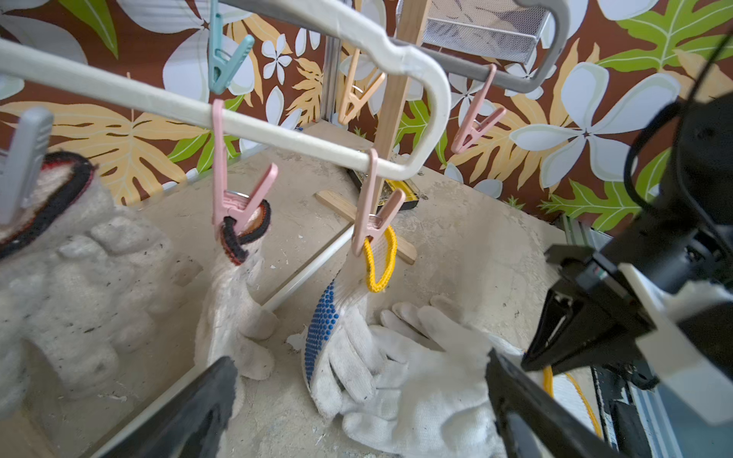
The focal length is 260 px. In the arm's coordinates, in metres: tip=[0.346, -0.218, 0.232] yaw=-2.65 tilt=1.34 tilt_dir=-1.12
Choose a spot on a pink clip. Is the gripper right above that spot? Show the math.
Pink clip: pixel (370, 224)
Spot straight below the gripper: below the picture
Error right in the picture ≈ 0.009 m
Error up in the picture ≈ 0.103 m
Picture right, in the arm's axes = (cos(yaw), sin(yaw)) = (cos(-2.65), sin(-2.65)) = (-0.882, -0.472)
Picture up, in the arm's axes = (-sin(yaw), cos(yaw)) = (0.472, -0.882)
Move = error right × picture right + error up × picture up = 0.009 × (-0.882, -0.472) + 0.103 × (0.472, -0.882) = (0.041, -0.095) m
Target = tip + move = (0.346, -0.218) + (0.041, -0.095) = (0.387, -0.313) m
Distance to move = √(0.041² + (-0.095)²) = 0.103 m
Lined up (within 0.02 m)? 0.103 ≥ 0.02, so no
